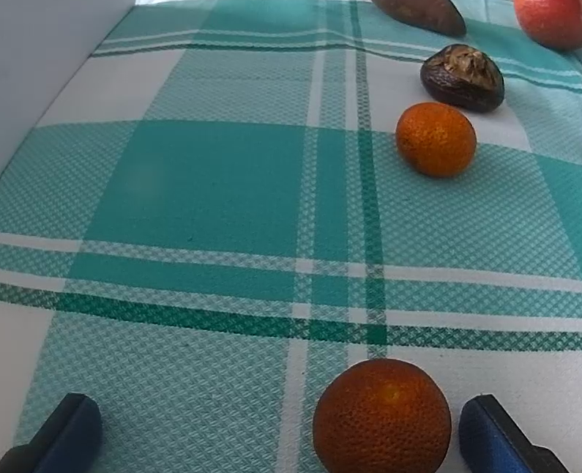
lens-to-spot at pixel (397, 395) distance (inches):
3.6
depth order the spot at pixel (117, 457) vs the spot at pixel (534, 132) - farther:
spot at pixel (534, 132)
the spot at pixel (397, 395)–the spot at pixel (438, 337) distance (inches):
1.6
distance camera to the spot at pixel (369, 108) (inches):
8.0
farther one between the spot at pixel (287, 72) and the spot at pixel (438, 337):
spot at pixel (287, 72)
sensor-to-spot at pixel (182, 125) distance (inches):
7.6
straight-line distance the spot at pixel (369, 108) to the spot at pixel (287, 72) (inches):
2.0
